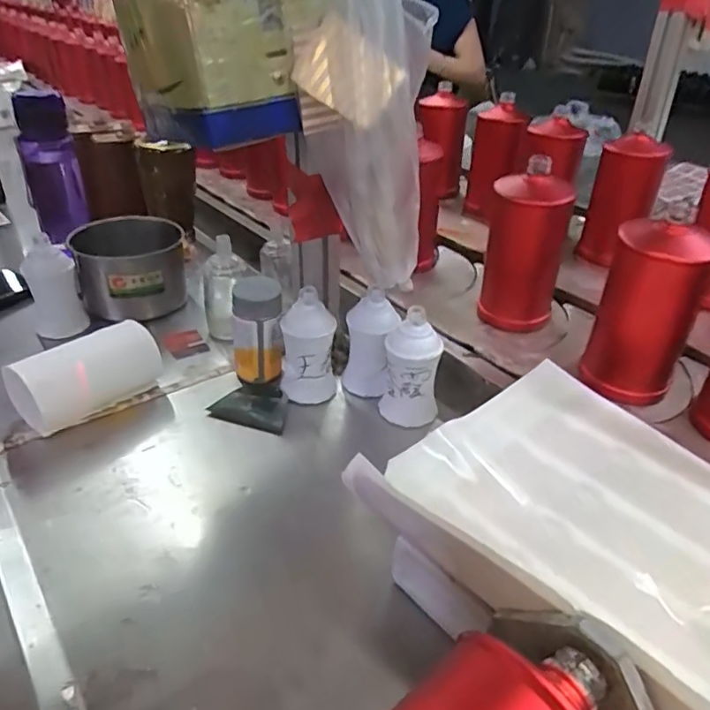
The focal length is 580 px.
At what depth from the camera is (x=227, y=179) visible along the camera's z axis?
1144 mm

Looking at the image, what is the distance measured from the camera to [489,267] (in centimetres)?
70.0

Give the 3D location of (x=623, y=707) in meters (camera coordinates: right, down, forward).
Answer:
(0.120, 0.158, 0.258)

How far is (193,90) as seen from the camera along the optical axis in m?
0.416

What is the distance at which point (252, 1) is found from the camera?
420 mm

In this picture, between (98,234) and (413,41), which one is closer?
(413,41)

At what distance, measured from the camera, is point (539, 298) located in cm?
68.6

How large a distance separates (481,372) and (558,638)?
14.01 inches

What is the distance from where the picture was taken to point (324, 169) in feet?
1.840

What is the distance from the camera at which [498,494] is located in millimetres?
434

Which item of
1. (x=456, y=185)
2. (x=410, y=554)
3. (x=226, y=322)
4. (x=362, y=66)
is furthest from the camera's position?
(x=456, y=185)

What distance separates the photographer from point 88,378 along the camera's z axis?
0.584 m

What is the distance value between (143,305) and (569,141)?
0.633m

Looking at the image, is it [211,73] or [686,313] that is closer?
[211,73]

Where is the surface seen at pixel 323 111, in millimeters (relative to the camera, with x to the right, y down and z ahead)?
(-26, -204, 484)

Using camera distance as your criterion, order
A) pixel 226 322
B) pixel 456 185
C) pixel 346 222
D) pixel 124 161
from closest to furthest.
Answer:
pixel 346 222 → pixel 226 322 → pixel 124 161 → pixel 456 185

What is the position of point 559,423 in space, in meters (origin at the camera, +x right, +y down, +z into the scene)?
(0.174, 0.058, 0.493)

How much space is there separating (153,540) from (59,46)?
74.55 inches

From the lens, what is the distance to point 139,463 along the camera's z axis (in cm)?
53.2

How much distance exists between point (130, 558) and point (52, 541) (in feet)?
0.211

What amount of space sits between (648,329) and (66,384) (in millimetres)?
568

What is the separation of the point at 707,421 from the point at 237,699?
455mm
